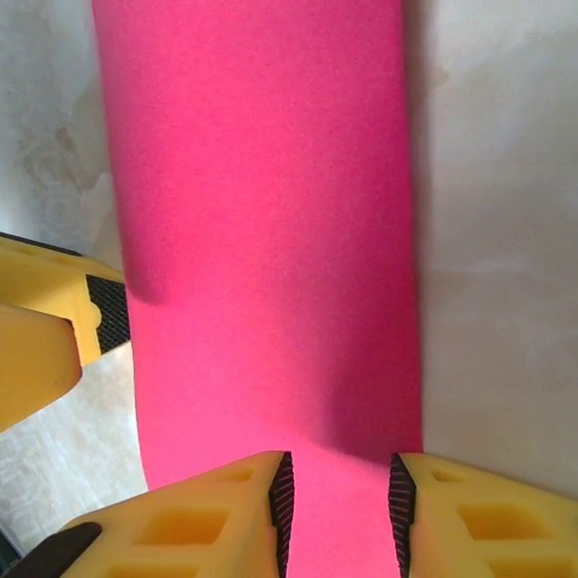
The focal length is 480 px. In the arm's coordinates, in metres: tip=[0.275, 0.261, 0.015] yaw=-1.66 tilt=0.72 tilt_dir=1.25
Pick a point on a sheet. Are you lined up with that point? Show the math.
Sheet: pixel (258, 217)
Going straight down, the gripper lands at: (359, 461)
Error right in the image ~ -0.025 m
Error up in the image ~ 0.048 m
Image right, in the arm's axes = (cos(yaw), sin(yaw)) = (cos(-1.66), sin(-1.66)) = (-0.089, -0.996)
Image up, in the arm's axes = (-sin(yaw), cos(yaw)) = (0.996, -0.089)
Move = error right * image right + error up * image up = -0.025 * (-0.089, -0.996) + 0.048 * (0.996, -0.089) = (0.050, 0.021) m
Goal = tip + move = (0.275, 0.261) + (0.050, 0.021) = (0.325, 0.282) m
Distance to move = sqrt(0.050**2 + 0.021**2) = 0.054 m
Lined up (within 0.02 m)? 0.054 >= 0.02, so no
